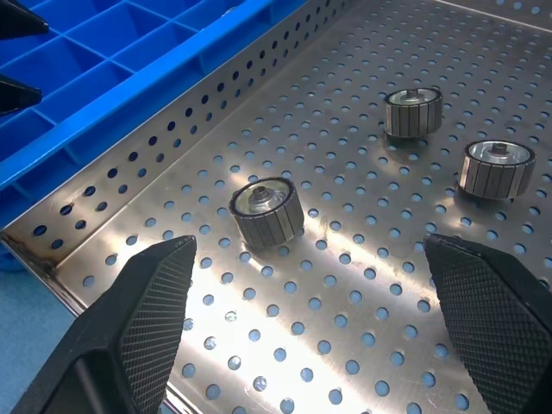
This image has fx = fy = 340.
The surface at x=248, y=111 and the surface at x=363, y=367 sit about 23 cm from each other.
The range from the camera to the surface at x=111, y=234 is 25 cm.
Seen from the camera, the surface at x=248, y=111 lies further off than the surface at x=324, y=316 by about 11 cm.
